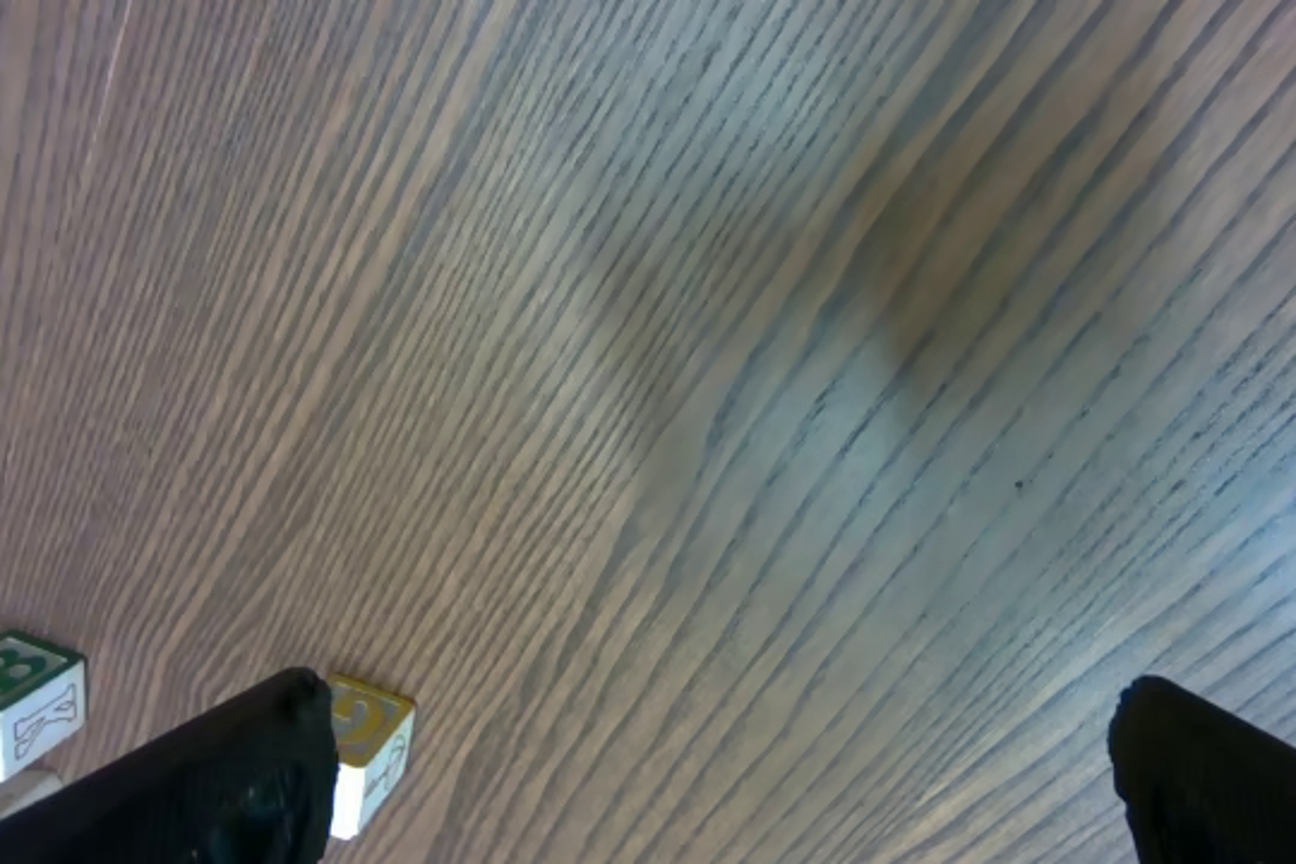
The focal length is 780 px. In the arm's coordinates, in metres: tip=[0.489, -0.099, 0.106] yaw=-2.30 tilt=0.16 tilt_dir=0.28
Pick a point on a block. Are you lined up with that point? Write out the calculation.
Block: at (32, 670)
Spot straight below the gripper: (801, 422)
Gap right in the image ≈ -0.253 m
Gap up in the image ≈ -0.098 m
Image right, in the arm's axes = (cos(yaw), sin(yaw)) = (cos(-2.30), sin(-2.30)) = (-0.666, -0.746)
Image up, in the arm's axes = (-sin(yaw), cos(yaw)) = (0.746, -0.666)
Move = gap right · image right + gap up · image up = -0.253 · (-0.666, -0.746) + (-0.098) · (0.746, -0.666) = (0.095, 0.254) m
New position = tip + move = (0.489, -0.099) + (0.095, 0.254) = (0.584, 0.155) m
Length of the move = √(0.095² + 0.254²) = 0.271 m
Lined up (within 0.02 m)? 0.271 ≥ 0.02, so no
